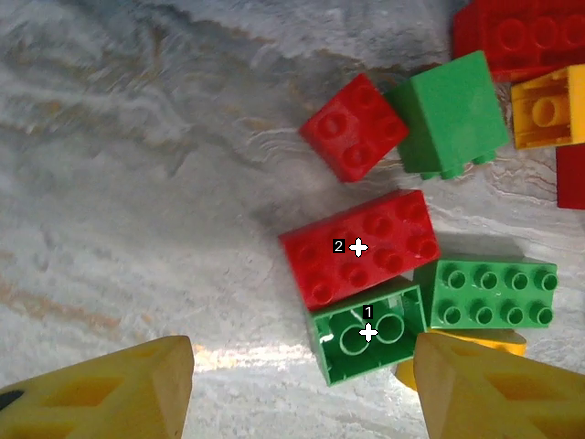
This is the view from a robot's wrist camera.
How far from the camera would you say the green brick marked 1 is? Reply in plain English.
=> The green brick marked 1 lies at roughly 15.9 centimeters from the camera.
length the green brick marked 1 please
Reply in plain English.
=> The object referred to as the green brick marked 1 is roughly 4.8 centimeters long.
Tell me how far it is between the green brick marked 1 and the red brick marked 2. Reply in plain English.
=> The straight-line distance between the green brick marked 1 and the red brick marked 2 is 4.1 centimeters.
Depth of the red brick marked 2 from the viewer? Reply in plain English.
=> Looking through the camera, the red brick marked 2 is about 14.8 centimeters away.
